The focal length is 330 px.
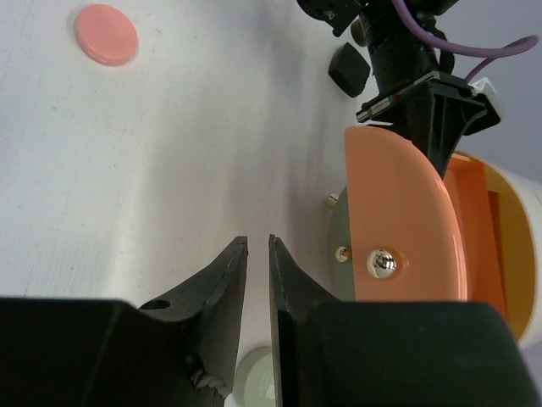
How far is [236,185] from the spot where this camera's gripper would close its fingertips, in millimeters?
264

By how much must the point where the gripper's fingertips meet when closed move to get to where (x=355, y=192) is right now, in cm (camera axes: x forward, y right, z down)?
(10.6, 7.1, -2.9)

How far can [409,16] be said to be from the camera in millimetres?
275

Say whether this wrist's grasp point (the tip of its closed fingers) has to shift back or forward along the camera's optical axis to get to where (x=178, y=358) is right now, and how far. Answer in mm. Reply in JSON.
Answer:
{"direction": "back", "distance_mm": 97}

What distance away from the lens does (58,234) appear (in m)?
0.297

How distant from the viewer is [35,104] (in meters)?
0.297

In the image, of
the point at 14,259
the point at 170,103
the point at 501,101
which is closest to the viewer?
the point at 14,259

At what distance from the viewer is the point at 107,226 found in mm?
321

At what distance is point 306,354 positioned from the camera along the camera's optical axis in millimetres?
40

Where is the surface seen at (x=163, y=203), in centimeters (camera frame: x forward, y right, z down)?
(35.4, -11.5, -0.5)

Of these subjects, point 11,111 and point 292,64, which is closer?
point 11,111

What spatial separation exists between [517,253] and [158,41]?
420 mm

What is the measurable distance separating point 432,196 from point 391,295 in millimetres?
72

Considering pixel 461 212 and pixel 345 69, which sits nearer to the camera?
pixel 461 212

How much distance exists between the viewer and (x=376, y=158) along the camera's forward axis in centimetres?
24.2

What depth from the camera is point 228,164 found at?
15.88 inches

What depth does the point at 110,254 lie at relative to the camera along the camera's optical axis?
32.0 centimetres

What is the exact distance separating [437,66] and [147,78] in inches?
11.36

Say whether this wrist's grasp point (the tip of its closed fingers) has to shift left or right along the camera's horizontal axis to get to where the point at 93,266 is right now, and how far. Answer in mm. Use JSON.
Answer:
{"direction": "left", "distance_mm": 161}

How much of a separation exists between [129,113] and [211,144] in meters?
0.094

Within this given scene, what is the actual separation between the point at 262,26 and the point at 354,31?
7.48 inches

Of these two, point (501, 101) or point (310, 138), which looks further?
point (501, 101)

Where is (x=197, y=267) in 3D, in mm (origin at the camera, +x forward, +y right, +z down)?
(368, -82, 65)

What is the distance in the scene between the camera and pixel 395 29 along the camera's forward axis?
0.973 ft

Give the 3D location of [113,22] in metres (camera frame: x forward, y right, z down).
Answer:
(0.328, -0.158, -0.186)

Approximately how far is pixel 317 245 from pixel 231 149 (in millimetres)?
180

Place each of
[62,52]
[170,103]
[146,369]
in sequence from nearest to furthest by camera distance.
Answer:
[146,369], [62,52], [170,103]
